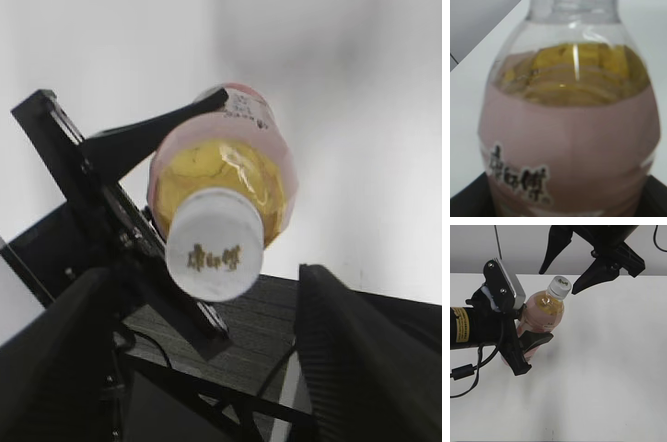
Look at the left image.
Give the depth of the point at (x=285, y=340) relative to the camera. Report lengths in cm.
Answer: About 130.0 cm
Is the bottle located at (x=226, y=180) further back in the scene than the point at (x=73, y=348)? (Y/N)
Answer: Y
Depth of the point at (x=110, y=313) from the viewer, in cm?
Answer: About 11.6 cm
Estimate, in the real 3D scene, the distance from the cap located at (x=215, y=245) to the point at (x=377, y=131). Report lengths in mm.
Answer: About 255 mm
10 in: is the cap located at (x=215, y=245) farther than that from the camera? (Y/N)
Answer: N
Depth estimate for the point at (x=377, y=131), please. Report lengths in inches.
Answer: About 13.4 in
